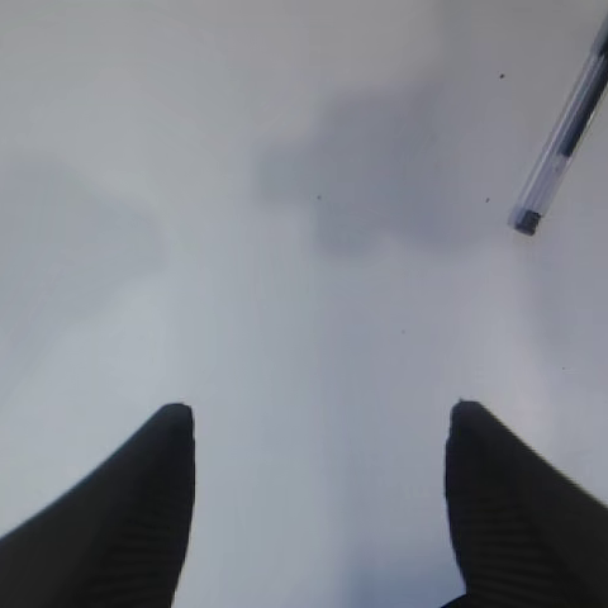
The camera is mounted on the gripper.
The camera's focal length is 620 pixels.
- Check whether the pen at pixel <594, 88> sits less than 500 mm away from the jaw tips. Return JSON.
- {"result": true}
